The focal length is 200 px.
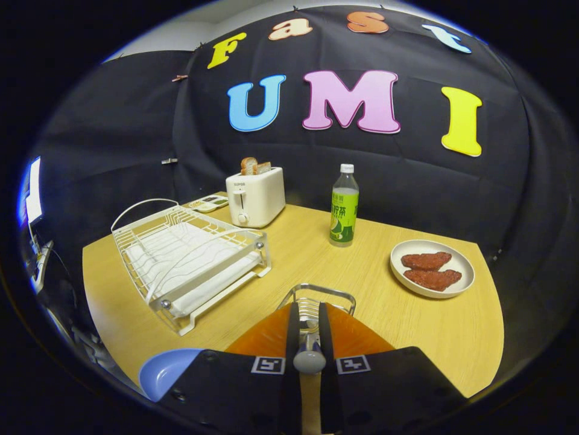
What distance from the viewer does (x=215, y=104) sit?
0.800 metres

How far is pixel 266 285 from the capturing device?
0.346m

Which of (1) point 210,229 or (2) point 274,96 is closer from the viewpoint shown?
(1) point 210,229

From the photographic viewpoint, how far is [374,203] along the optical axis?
65.4 cm

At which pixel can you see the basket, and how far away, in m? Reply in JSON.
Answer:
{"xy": [318, 296], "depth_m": 0.301}

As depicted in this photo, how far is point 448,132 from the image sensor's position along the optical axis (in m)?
0.427

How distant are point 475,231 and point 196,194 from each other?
140.0 cm

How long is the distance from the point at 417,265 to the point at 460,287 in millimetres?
115

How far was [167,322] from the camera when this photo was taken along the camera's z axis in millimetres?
240

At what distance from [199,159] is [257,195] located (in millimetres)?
696

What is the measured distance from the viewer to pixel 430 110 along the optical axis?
0.426 metres

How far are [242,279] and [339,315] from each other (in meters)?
0.259

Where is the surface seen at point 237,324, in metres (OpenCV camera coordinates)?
(-0.085, 0.187, 0.257)

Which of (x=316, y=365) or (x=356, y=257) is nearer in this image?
(x=316, y=365)

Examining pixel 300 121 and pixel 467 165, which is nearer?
pixel 467 165

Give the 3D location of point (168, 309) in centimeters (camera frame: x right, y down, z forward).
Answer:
(-17.1, 13.9, 20.5)

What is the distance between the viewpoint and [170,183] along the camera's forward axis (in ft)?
3.382

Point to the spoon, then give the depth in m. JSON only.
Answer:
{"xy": [309, 360], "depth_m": 0.064}

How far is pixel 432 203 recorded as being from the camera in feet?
1.802

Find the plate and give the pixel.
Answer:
[164,370]
